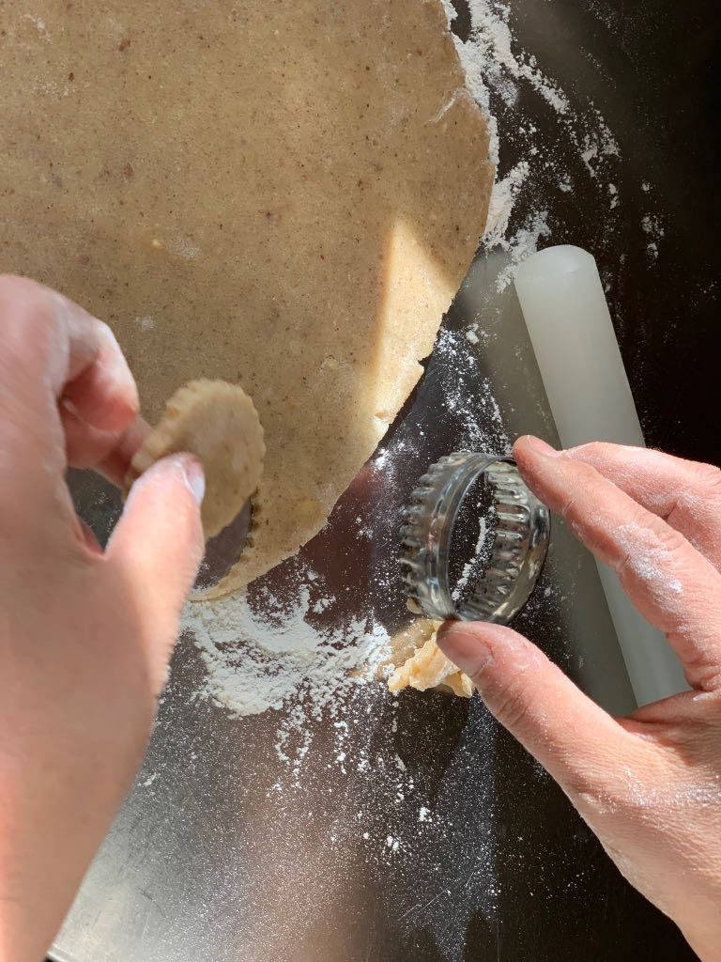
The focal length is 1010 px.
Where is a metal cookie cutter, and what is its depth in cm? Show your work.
Pixel: (495, 542)
Opposite edges: (467, 620), (482, 455)
Span in the image = sqrt((482 - 467)^2 + (620 - 455)^2) = 166 px
Actual span: about 5.4 cm
Distance from the camera = focal length * actual span / span in the image = 1010 * 5.4 / 166 = 32.9 cm
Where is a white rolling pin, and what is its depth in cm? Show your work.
Pixel: (592, 415)
Opposite edges: (554, 250), (653, 700)
Span in the image = sqrt((653 - 554)^2 + (700 - 250)^2) = 461 px
Actual span: about 15.2 cm
Distance from the camera = focal length * actual span / span in the image = 1010 * 15.2 / 461 = 33.3 cm
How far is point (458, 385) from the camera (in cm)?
33.7
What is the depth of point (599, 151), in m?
0.350
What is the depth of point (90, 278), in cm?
29.0
